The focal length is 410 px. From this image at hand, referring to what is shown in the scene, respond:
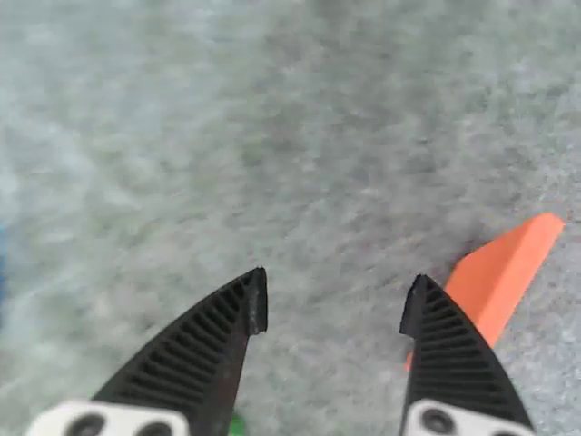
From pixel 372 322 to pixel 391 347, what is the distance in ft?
0.043

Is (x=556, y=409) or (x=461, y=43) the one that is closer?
(x=461, y=43)

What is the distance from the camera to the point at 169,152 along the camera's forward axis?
14.1 cm

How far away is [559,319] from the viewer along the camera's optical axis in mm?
154

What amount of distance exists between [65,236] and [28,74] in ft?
0.186

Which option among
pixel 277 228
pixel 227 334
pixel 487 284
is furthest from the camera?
pixel 277 228

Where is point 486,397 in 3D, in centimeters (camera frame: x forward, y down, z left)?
(8.0, 3.5, -3.6)

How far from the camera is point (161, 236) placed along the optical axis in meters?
0.149

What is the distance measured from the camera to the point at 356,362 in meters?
0.160

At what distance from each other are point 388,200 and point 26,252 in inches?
5.25

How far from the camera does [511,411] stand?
0.077m

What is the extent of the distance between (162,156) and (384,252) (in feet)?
0.281

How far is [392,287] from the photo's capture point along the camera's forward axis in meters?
0.152

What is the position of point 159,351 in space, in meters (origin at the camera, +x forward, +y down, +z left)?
(0.089, 0.029, 0.030)

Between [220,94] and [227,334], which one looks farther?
[220,94]

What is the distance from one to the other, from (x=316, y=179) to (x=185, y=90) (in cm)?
5.3

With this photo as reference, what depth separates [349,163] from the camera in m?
0.141

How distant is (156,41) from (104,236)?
70mm

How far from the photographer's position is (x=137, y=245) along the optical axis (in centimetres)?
15.0

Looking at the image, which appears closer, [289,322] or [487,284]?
[487,284]

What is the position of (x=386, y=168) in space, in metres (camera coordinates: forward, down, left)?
(0.142, -0.017, -0.030)

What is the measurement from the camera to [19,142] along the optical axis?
0.142 meters

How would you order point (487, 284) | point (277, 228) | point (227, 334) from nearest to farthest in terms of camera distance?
point (227, 334), point (487, 284), point (277, 228)
